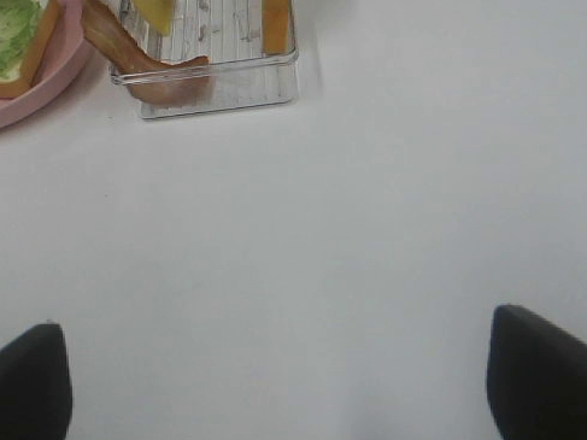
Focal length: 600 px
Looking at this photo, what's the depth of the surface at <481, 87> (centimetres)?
43.4 cm
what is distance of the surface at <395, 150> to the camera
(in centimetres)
41.1 cm
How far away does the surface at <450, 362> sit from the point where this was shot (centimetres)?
33.1 cm
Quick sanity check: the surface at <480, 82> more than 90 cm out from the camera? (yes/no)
No
